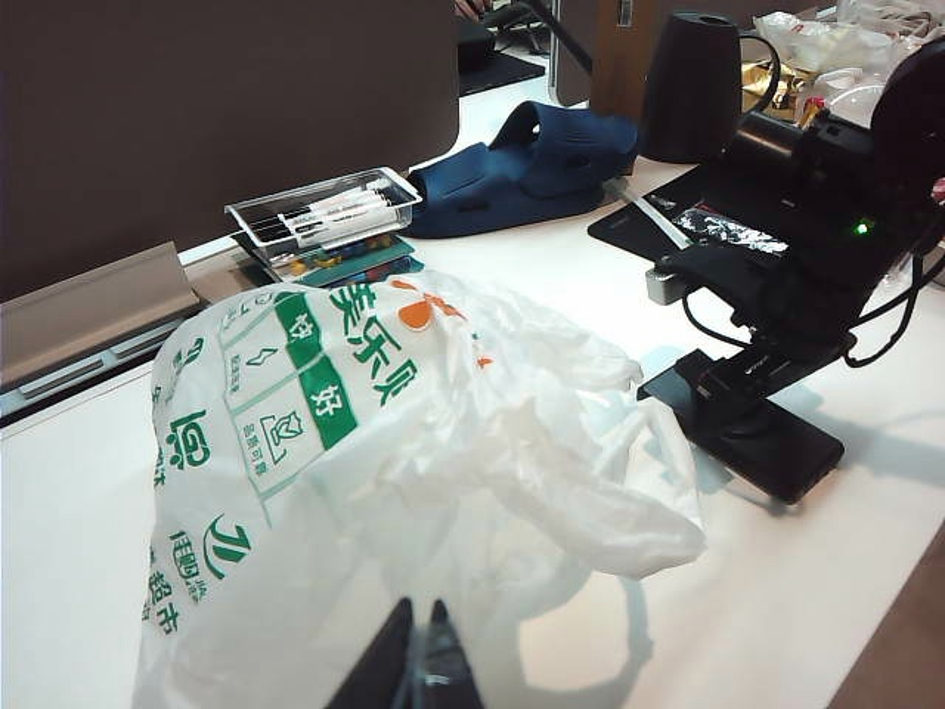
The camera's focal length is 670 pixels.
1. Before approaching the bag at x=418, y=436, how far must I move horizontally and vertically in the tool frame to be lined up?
1.9 centimeters to the left, 7.9 centimeters down
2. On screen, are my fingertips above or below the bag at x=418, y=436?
below
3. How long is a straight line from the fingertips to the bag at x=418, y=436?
17.5 centimeters
